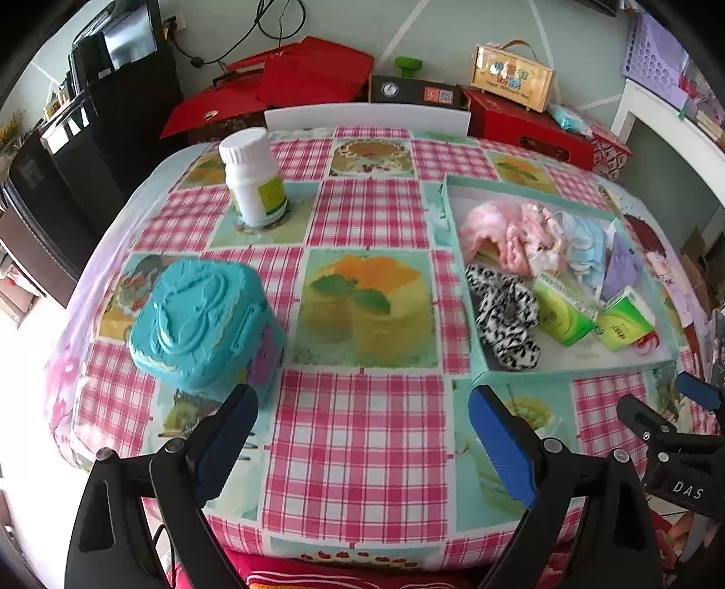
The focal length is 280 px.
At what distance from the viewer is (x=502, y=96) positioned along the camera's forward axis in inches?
19.39

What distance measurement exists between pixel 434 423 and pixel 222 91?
2.509ft

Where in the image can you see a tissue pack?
(624, 323)

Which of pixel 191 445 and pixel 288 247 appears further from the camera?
pixel 288 247

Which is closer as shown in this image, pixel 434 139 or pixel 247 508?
pixel 247 508

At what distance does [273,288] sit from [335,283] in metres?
0.056

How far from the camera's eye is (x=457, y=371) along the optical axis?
196 mm

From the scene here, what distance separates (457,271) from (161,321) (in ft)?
0.763

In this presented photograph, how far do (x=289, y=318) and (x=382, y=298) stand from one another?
0.078 meters

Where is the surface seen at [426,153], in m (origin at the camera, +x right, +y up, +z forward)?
(0.095, 0.231, 0.353)

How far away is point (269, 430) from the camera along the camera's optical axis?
0.176 meters

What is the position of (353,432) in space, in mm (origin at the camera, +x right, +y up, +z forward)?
(-5, -81, 176)

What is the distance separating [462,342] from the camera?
0.680 feet

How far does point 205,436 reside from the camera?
72 mm

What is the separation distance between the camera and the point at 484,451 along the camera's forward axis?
162mm

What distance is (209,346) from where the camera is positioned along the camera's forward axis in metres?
0.119

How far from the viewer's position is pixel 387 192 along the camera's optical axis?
305 millimetres

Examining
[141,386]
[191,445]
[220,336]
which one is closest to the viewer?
[191,445]
